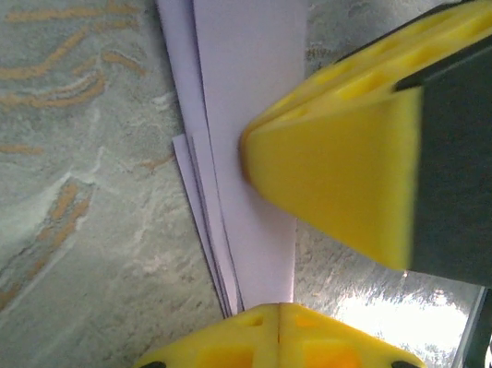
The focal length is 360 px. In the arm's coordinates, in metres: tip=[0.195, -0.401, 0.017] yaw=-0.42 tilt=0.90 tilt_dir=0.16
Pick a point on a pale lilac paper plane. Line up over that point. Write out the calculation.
Pale lilac paper plane: at (246, 12)
Where the gripper would land: (258, 318)
Error right in the picture ≈ -0.006 m
Error up in the picture ≈ 0.079 m
Picture right, in the arm's axes = (cos(yaw), sin(yaw)) = (cos(-0.42), sin(-0.42)) = (0.913, -0.408)
Picture up, in the arm's axes = (-sin(yaw), cos(yaw)) = (0.408, 0.913)
Move = error right × picture right + error up × picture up = -0.006 × (0.913, -0.408) + 0.079 × (0.408, 0.913) = (0.027, 0.075) m
Goal = tip + move = (0.195, -0.401) + (0.027, 0.075) = (0.222, -0.326) m
Distance to move = √(0.027² + 0.075²) = 0.080 m
Lined up before moving (within 0.02 m)? 0.080 ≥ 0.02, so no
